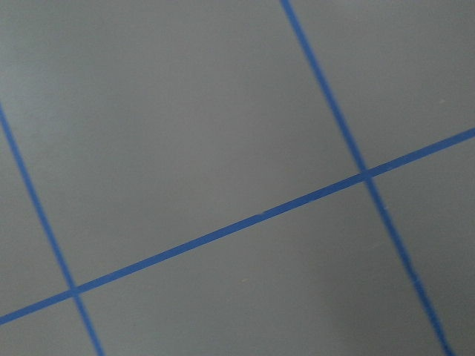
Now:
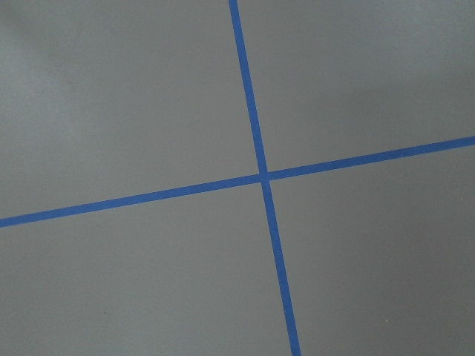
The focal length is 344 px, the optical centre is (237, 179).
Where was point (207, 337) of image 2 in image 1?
out of view
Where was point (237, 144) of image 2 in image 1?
[115, 239]
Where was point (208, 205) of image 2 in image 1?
[105, 298]
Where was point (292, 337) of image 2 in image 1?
out of view
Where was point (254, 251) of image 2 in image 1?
[154, 328]
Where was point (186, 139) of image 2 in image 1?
[70, 244]
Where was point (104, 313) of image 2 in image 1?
out of view
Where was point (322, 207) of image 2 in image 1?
[201, 276]
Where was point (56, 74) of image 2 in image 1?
out of view
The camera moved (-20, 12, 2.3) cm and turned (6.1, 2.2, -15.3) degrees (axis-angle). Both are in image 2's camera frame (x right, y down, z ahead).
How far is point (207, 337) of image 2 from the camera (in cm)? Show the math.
In image 1: out of view, so can't triangulate
Depth by eye ≈ 39.6 cm
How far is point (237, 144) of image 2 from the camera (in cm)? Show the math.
In image 1: (115, 239)
Lens distortion: small
Corrected for the turn = (115, 239) rotated by (-6.1, -2.2, 15.3) degrees = (81, 241)
Shift in x = 81 - 237 = -156 px
Pixels from centre = 81 - 237 = -156 px
Depth = (focal length · move right - pixels from centre · move ahead) / shift = (344 · (-20) - (-156) · 2.3) / (-156) = (-6880 - (-358.8)) / (-156) = -6521.2 / (-156) = 41.8 cm
